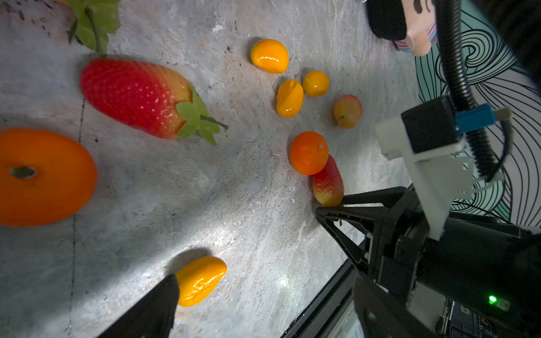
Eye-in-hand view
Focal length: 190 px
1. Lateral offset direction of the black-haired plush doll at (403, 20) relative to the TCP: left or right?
right
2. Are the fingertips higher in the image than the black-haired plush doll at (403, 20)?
no
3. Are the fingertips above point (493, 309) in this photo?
yes
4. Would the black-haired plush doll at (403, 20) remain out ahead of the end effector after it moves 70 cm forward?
no
